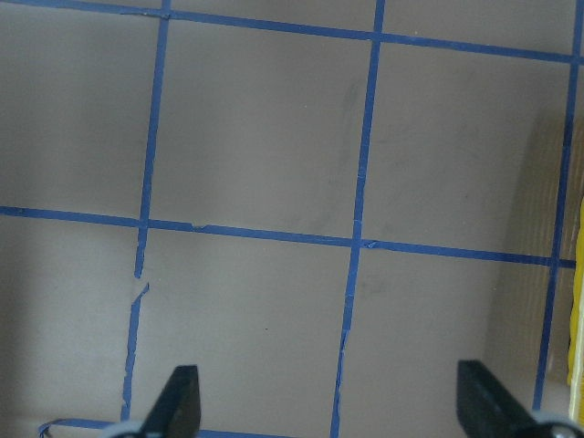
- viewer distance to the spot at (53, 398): 48.2 centimetres.
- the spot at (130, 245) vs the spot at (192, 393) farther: The spot at (130, 245).
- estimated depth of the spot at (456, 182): 48.8 centimetres.
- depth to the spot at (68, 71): 47.3 centimetres.
